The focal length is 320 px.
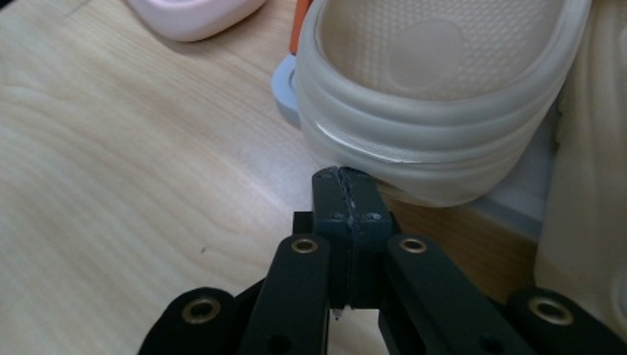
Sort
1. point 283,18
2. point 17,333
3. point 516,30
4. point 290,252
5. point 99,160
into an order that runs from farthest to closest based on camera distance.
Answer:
point 283,18
point 99,160
point 17,333
point 516,30
point 290,252

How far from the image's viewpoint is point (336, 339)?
118 millimetres

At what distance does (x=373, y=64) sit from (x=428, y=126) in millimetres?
38

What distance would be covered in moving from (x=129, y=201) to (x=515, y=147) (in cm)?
16.8

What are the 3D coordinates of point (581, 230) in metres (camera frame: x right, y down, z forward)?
(0.081, 0.016, 0.095)

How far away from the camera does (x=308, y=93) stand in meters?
0.10

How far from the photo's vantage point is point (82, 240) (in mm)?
157

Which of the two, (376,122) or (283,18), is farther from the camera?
(283,18)

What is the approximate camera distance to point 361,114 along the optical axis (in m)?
0.09

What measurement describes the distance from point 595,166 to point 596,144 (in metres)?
0.03

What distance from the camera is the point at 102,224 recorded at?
159mm

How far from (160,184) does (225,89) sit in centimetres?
6.6

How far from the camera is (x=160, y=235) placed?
0.15m

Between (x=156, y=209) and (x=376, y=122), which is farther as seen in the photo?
(x=156, y=209)

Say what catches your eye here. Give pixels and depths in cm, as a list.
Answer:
- wooden table (132, 161): 17.5 cm
- pink slipper (195, 15): 19.4 cm

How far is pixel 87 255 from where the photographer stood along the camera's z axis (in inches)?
6.02

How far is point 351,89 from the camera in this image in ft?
0.28

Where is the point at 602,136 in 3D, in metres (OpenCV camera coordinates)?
(0.114, -0.016, 0.126)
